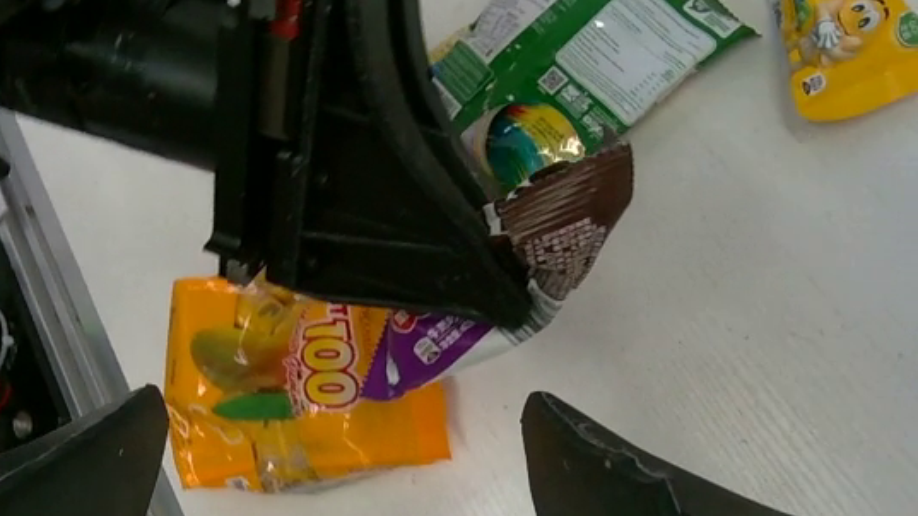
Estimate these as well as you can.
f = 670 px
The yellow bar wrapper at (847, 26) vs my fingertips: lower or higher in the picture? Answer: higher
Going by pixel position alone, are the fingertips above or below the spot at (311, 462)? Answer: above
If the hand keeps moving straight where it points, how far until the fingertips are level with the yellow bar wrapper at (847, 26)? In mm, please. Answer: 217
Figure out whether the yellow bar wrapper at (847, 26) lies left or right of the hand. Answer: right
